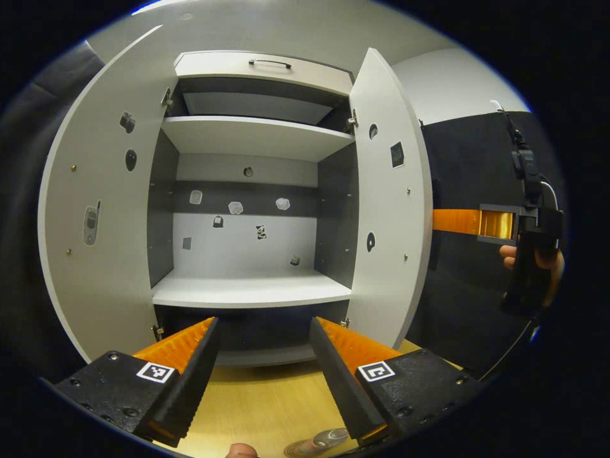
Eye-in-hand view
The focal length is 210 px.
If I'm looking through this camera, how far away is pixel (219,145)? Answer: 50.0 cm
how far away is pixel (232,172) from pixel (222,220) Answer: 17.7 cm
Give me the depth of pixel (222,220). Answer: 59.0 cm
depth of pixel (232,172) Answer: 58.4 cm
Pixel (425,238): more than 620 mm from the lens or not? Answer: No
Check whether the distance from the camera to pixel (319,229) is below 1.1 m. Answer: Yes
